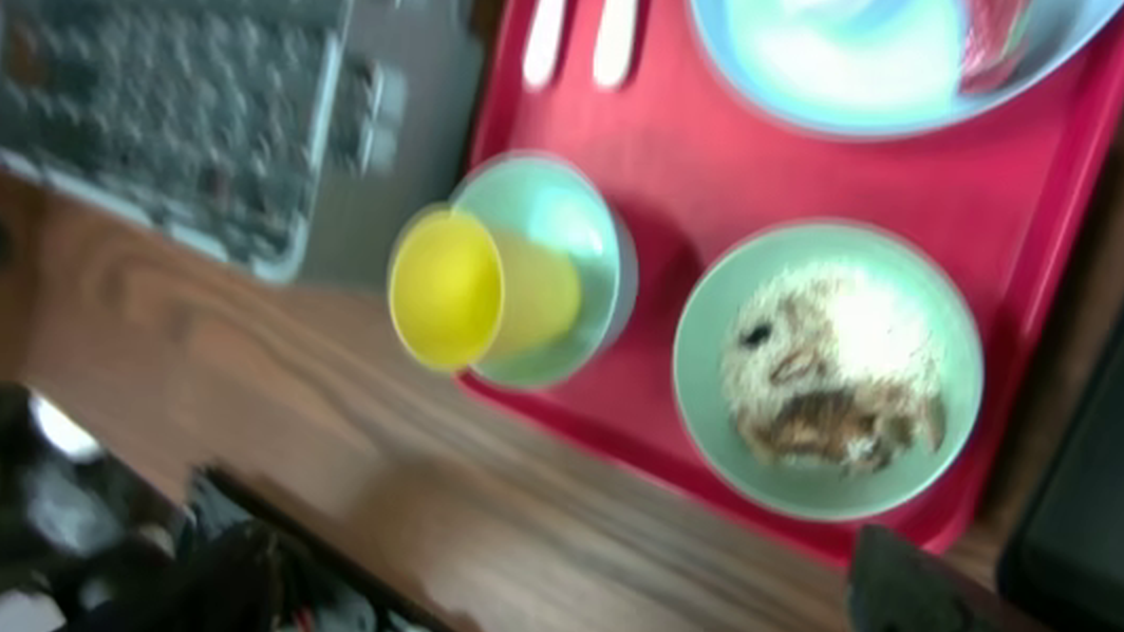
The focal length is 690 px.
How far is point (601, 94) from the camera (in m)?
0.383
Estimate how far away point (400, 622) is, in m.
0.439
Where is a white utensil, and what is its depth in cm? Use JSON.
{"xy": [548, 26], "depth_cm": 39.5}
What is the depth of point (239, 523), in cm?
52.6
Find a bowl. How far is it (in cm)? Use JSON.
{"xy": [806, 491], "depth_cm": 29.2}
